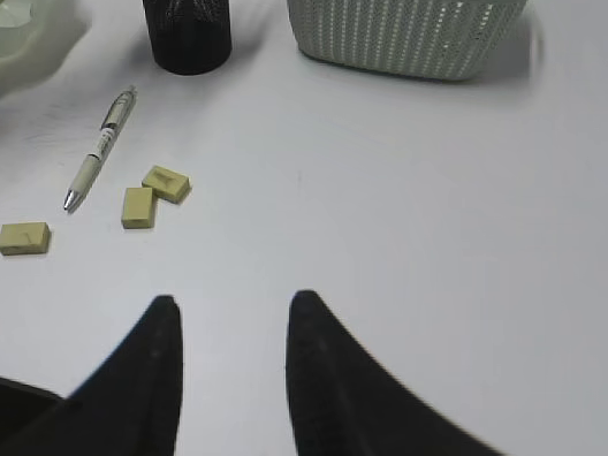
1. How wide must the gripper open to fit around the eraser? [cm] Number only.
2
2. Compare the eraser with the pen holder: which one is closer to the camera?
eraser
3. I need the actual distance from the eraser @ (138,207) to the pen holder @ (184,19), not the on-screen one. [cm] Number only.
17
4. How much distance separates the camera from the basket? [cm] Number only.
44
